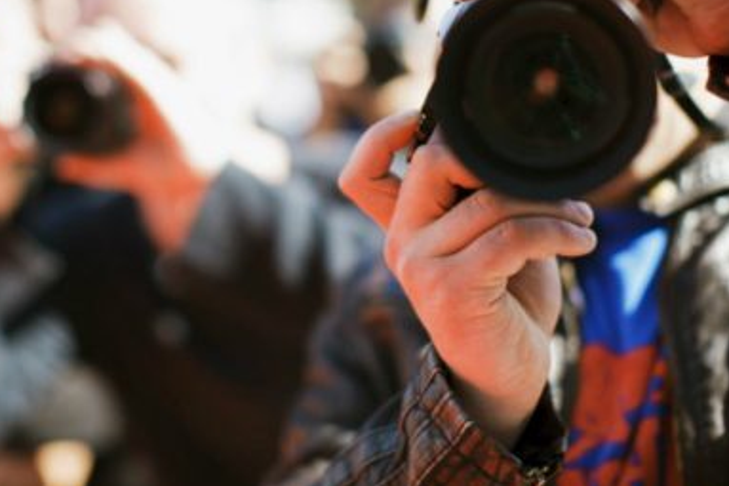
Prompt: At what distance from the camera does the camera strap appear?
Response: Around 97.8 cm.

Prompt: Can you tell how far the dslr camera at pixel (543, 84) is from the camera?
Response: Looks like 81.0 cm.

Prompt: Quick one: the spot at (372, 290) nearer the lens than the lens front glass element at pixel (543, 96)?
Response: no

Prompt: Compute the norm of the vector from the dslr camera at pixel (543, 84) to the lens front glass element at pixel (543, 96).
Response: Around 0.5 cm.

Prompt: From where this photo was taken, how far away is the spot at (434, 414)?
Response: Its depth is about 89.3 cm.

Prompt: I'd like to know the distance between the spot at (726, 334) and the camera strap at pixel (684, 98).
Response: roughly 11.5 cm

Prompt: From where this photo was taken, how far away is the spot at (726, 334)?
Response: It's 93.7 cm away.

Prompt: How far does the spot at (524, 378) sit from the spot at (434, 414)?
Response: 4.2 cm

